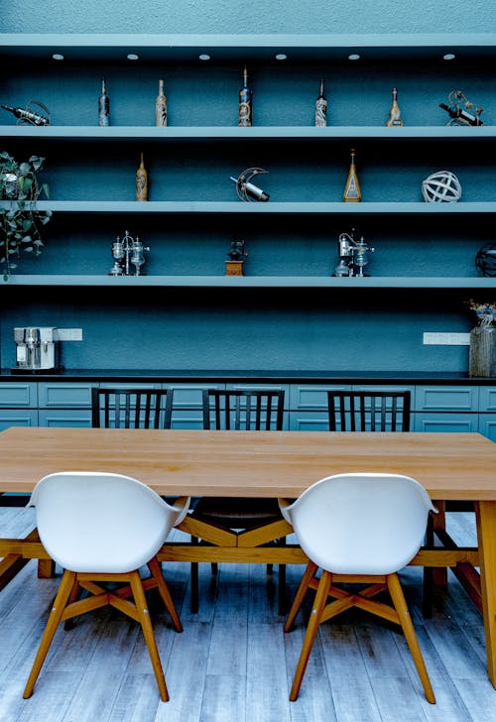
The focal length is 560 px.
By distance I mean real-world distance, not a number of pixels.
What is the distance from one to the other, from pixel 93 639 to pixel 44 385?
1.90 metres

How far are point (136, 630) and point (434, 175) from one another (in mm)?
3208

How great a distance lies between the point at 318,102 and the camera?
371 centimetres

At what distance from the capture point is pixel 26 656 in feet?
6.25

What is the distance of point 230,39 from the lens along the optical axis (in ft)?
11.4

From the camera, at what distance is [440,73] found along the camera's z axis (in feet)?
12.6

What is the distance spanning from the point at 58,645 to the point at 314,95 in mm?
3621

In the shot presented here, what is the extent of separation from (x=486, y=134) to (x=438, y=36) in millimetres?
669

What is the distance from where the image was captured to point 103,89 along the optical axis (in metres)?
3.81

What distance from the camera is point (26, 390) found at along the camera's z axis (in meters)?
3.53

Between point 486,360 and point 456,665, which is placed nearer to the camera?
point 456,665

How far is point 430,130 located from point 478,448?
226 cm

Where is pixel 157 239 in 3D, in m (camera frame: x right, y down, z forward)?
(-0.65, -0.87, 3.99)

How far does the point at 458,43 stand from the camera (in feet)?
11.3

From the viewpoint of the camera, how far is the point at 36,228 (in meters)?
3.69

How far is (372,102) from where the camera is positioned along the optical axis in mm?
3887

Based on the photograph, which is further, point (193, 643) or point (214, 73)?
point (214, 73)

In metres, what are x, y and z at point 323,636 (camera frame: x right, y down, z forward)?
(0.28, 1.01, 2.04)

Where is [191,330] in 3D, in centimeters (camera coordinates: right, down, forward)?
(-40, -22, 404)

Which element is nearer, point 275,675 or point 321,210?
point 275,675

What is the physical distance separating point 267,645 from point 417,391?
196cm
